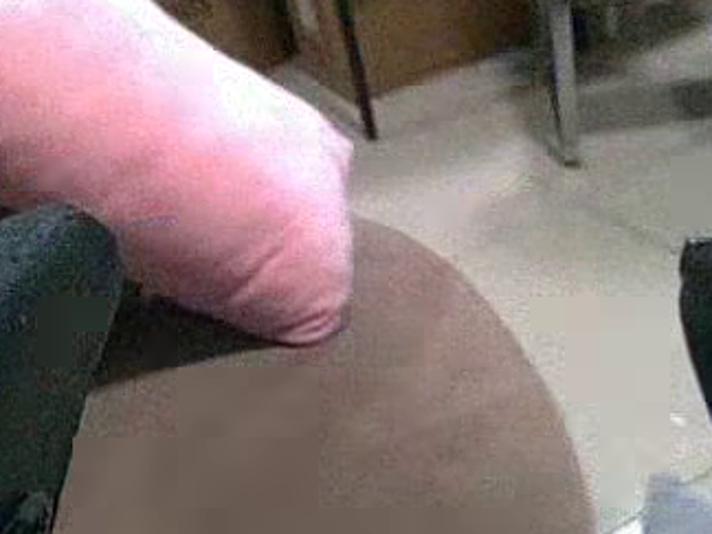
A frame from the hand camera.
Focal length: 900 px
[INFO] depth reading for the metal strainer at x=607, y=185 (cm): not visible
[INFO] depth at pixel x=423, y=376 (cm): 64.0
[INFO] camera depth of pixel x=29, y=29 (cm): 60.4
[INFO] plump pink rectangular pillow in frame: yes
